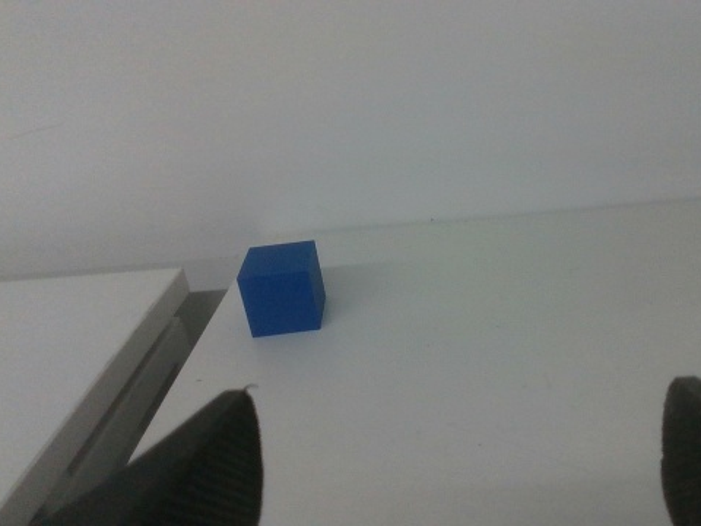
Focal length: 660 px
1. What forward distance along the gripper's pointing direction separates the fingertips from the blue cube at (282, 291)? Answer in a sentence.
The along-axis distance from the fingertips to the blue cube at (282, 291) works out to 0.330 m.
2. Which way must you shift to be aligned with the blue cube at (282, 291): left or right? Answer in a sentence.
From the hand's current position, the blue cube at (282, 291) is to the left.
